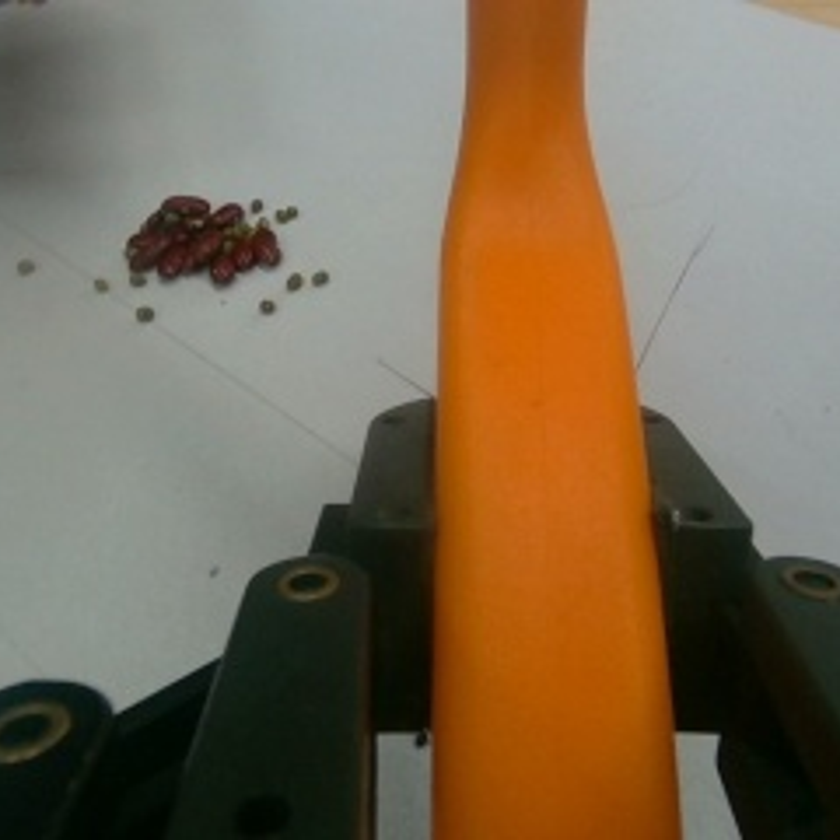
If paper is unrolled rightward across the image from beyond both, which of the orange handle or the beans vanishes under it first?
the beans
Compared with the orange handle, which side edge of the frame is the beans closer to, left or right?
left
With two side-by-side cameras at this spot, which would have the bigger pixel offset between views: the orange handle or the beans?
the orange handle
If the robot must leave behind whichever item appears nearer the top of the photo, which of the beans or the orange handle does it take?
the orange handle
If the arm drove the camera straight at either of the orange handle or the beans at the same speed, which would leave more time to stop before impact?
the beans
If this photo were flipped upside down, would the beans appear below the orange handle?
yes
